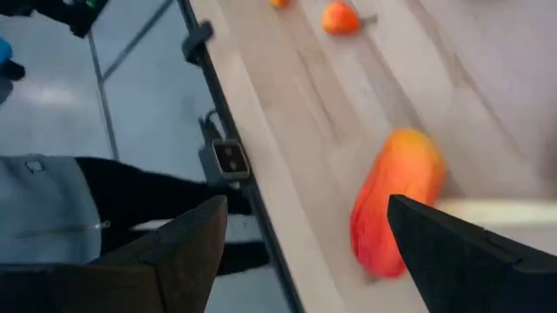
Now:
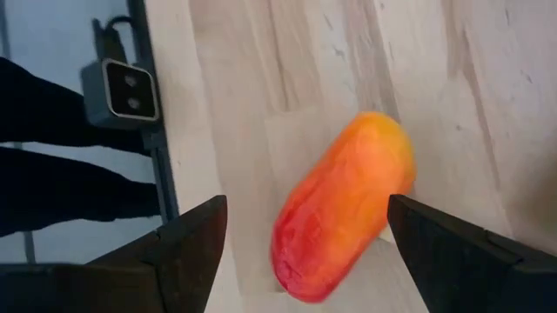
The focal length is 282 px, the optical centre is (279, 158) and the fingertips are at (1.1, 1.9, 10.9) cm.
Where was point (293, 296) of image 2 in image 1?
[376, 275]
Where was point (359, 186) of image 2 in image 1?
[401, 183]
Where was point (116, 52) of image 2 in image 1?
[214, 134]
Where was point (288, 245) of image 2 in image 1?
[362, 236]
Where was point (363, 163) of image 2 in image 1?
[399, 168]
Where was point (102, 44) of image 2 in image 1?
[206, 133]
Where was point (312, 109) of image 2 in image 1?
[358, 139]
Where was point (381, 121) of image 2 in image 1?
[407, 134]
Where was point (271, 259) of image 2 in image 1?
[354, 251]
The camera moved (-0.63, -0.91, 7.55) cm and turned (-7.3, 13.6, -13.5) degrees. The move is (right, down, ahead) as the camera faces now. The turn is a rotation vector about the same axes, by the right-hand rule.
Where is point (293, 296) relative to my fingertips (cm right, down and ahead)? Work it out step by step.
Same point in image 1: (376, 275)
Lens distortion: small
With the camera's turn undone = (376, 275) rotated by (7.3, -13.6, 13.5) degrees = (280, 241)
Shift in y = 241 - 296 = -55 px
Pixels from centre = 241 - 158 = 83 px
Depth = (focal length · move down - pixels from centre · move ahead) / shift = (282 · (-0.91) - 83 · 7.55) / (-55) = (-256.62 - 626.65) / (-55) = -883.27 / (-55) = 16.1 cm
Right of the camera = (x - centre x) · depth / focal length = (293 - 279) · 16.1 / 282 = 0.8 cm
Down from the camera = (y - centre y) · depth / focal length = (296 - 158) · 16.1 / 282 = 7.9 cm
Offset = (right, down, depth) - fingertips = (0.8, 7.9, 16.1) - (1.1, 1.9, 10.9) = (-0.3, 6.0, 5.2) cm
Between the fingers? no
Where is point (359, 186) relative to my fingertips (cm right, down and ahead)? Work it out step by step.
Same point in image 1: (401, 183)
Lens distortion: small
With the camera's turn undone = (401, 183) rotated by (7.3, -13.6, 13.5) degrees = (323, 165)
Shift in x = 323 - 359 = -36 px
Pixels from centre = 323 - 279 = 44 px
Depth = (focal length · move right - pixels from centre · move ahead) / shift = (282 · (-0.63) - 44 · 7.55) / (-36) = (-177.66 - 332.2) / (-36) = -509.86 / (-36) = 14.2 cm
Right of the camera = (x - centre x) · depth / focal length = (359 - 279) · 14.2 / 282 = 4.0 cm
Down from the camera = (y - centre y) · depth / focal length = (186 - 158) · 14.2 / 282 = 1.4 cm
Offset = (right, down, depth) - fingertips = (4.0, 1.4, 14.2) - (1.1, 1.9, 10.9) = (2.9, -0.5, 3.3) cm
Between the fingers? no
